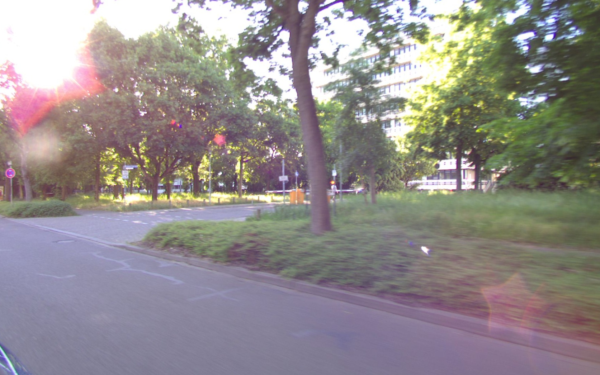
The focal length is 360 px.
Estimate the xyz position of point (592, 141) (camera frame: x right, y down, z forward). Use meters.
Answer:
(6.06, -0.93, 7.58)

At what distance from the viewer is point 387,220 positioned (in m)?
11.7

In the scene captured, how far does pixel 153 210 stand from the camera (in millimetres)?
23854

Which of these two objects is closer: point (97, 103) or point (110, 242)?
point (110, 242)

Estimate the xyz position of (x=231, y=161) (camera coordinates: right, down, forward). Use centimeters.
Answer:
(-1296, -484, 6719)

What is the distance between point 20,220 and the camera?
64.9 ft

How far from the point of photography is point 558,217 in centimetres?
1033

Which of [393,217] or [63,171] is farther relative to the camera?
[63,171]

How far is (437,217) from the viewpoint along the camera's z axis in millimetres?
10823

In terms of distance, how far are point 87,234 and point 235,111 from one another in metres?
15.7

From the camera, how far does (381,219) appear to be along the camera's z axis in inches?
462

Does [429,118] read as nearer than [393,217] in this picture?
No

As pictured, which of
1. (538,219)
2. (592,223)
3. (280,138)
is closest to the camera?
(592,223)

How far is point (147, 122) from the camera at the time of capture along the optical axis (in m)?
23.4

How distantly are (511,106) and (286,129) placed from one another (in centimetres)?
1656

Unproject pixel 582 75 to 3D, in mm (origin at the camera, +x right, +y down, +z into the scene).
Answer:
(5819, -2248, 7507)

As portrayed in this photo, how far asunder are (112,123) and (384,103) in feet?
55.4

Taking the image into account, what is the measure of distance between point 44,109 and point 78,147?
3.72 metres

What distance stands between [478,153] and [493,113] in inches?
395

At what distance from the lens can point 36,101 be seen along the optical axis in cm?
2151

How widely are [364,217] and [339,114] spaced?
110 feet

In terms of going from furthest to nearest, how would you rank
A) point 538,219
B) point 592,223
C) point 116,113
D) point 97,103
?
point 97,103
point 116,113
point 538,219
point 592,223

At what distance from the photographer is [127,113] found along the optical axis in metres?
22.1
